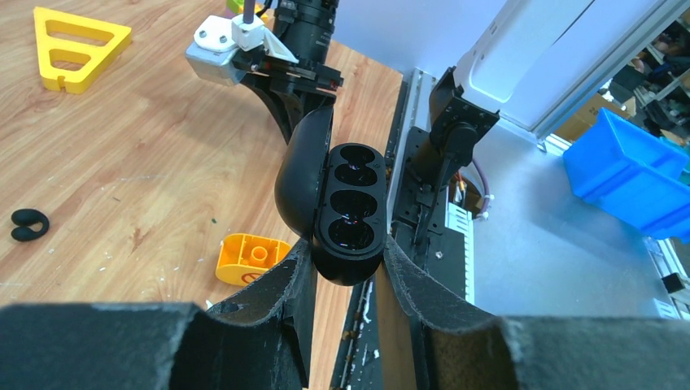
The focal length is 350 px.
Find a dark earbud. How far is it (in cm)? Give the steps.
Position in the image: (27, 217)
Edges: (30, 209), (30, 240)
Apparent span = 240 - 209 = 31 px
Actual span: about 2.5 cm
Depth = focal length * actual span / apparent span = 350 * 2.5 / 31 = 28.2 cm
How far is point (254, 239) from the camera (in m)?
0.305
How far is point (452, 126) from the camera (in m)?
0.399
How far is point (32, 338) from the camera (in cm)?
3.2
